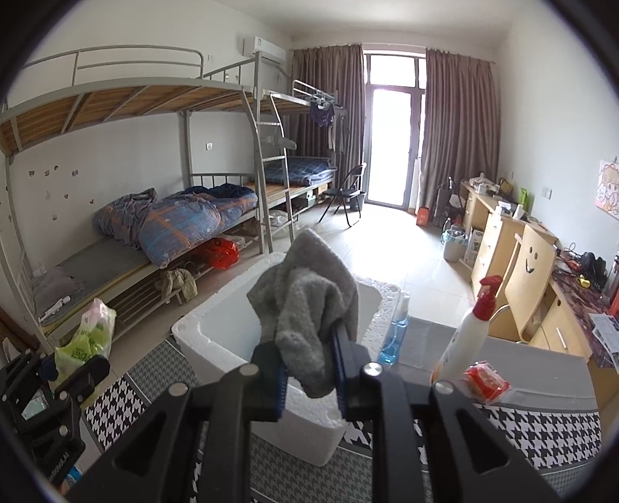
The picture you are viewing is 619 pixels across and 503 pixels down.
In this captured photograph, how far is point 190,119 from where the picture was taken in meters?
1.878

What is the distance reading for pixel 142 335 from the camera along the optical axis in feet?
3.831

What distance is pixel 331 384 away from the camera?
0.294ft

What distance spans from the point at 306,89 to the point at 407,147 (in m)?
1.705

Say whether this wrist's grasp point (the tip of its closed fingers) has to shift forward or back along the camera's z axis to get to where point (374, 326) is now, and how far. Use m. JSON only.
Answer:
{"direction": "forward", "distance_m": 0.062}

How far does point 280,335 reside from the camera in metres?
0.086

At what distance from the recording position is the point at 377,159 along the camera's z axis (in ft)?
10.610

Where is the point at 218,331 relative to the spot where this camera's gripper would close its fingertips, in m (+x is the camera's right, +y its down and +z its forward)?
(-0.092, 0.030, 0.089)

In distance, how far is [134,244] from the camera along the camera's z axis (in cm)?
120.1

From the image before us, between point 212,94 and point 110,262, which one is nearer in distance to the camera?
point 110,262

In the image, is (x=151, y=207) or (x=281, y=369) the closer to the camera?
(x=281, y=369)

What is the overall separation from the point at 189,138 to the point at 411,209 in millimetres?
3101

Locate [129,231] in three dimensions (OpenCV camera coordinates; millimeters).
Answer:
(-1206, -216, 1237)

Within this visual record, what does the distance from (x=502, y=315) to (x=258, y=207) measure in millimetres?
1932

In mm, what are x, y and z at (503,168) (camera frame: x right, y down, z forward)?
(2475, -1216, 2089)

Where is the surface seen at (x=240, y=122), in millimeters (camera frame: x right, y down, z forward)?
(-890, -1810, 2554)

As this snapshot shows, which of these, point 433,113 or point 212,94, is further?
point 433,113

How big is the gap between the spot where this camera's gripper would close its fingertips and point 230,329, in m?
0.140

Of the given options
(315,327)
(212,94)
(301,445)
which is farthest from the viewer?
(212,94)

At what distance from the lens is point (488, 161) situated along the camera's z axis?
232.8 centimetres

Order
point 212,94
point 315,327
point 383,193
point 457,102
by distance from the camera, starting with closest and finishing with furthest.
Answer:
point 315,327
point 212,94
point 457,102
point 383,193

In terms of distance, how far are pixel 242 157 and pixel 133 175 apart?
154.7cm

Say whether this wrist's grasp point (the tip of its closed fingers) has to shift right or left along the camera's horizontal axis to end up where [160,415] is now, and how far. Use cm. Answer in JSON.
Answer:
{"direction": "left", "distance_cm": 4.6}

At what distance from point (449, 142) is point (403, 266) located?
2044 millimetres

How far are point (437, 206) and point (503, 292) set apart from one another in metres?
1.909

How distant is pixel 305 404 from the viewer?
0.426 ft

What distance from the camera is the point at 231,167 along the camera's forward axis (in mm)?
2684
